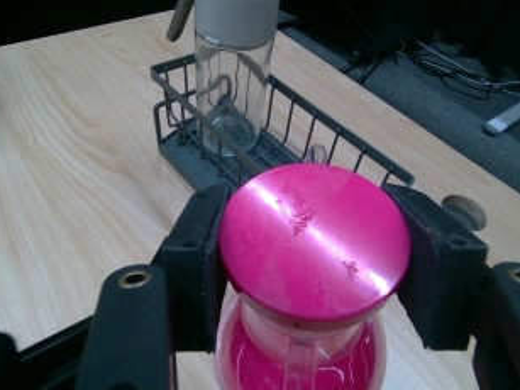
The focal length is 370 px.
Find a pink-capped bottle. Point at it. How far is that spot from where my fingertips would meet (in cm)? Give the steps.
Where the fingertips would meet: pixel (299, 208), depth ≈ 11.2 cm
Pink-capped bottle: pixel (314, 241), depth ≈ 6.9 cm
Forward = object depth − fingertip depth = 6.9 − 11.2 = -4.3 cm
Right of the fingertips ≈ -0.1 cm
Down from the fingertips ≈ 0.4 cm
Total distance = √(forward² + right² + down²) = √((-4.3)² + (-0.1)² + 0.4²) = 4.3 cm
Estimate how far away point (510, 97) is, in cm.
178.8
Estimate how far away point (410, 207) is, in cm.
8.1
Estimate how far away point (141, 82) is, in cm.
48.0
